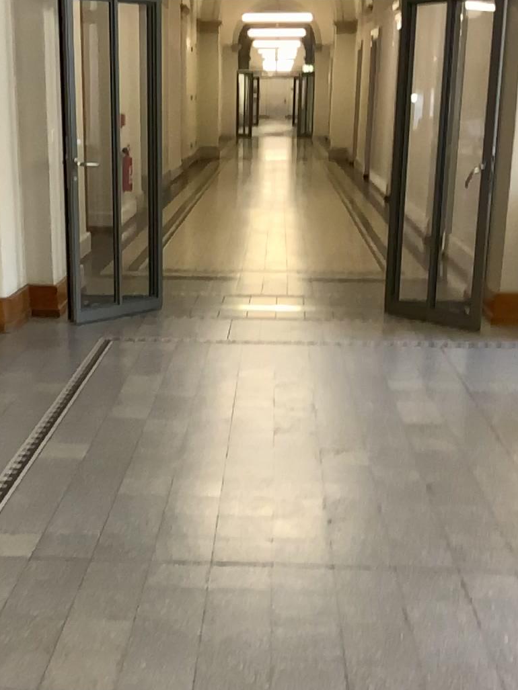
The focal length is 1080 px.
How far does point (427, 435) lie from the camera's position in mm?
4783

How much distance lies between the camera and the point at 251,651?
2.93m

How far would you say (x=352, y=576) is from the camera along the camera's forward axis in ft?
11.2

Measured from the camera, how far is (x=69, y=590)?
326 cm

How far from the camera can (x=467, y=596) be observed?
3281 mm

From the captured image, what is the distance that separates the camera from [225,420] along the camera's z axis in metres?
4.95

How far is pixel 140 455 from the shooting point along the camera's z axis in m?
4.49

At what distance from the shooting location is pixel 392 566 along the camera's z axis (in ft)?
11.4
